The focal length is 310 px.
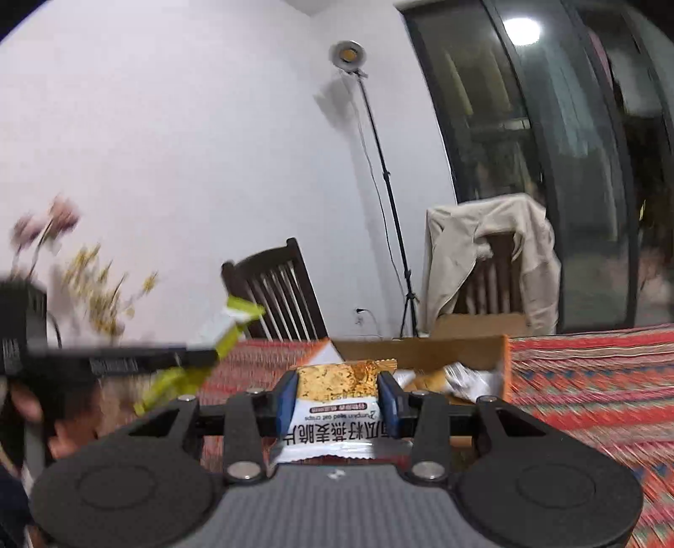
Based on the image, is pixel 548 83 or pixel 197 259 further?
pixel 548 83

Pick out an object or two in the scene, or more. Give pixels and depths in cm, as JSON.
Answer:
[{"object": "wrapped snacks", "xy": [455, 377], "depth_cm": 43.2}, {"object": "oat crisp packet", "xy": [337, 379], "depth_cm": 13.3}, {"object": "box", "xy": [463, 350], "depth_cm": 46.6}]

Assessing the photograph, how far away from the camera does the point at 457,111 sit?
157.5 centimetres

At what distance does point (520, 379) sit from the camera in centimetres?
41.7

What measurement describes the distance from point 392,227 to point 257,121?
3.410 feet

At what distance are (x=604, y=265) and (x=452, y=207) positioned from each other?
1311mm

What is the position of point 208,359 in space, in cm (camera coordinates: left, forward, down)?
(11.0, 24.7, 4.7)

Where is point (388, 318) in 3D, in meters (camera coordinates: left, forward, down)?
(-0.341, 2.101, 0.088)

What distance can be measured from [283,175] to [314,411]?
1327mm

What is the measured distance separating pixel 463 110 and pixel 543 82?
0.676 m

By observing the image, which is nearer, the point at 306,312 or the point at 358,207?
the point at 306,312

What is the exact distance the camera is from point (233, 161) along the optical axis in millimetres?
1036

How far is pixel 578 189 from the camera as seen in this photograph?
1.461 metres

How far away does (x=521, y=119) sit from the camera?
141.0 centimetres

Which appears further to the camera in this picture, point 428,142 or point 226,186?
point 428,142

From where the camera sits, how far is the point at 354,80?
144.3cm

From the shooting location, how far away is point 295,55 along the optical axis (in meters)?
1.363

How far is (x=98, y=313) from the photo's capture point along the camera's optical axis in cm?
54.2
